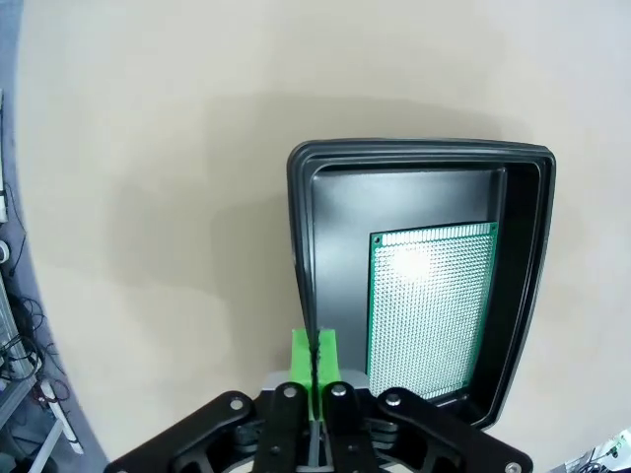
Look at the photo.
What depth would a depth sensor at the camera report for the BCB seen at column 429, row 297? Say it as you would aloud.
one hundred seventy-three millimetres
From where this photo was taken, how far away is point column 267, row 447? Say it as you would aloud.
seventy-nine millimetres
Which object lies further away from the lens, point column 552, row 261 or point column 400, row 84?
point column 552, row 261
What's the z-distance of point column 522, row 225 from the camera? Say it as you would aloud.
one hundred fifty-eight millimetres
distance camera point column 424, row 270
Say it as you would aloud.
one hundred sixty-eight millimetres
Estimate the distance between the camera and point column 548, row 122. Say it as you would aloud.
one hundred seventy-three millimetres
So how far is the BCB seen at column 429, row 297 from point column 424, row 270? Say it as you would aloud.
sixteen millimetres
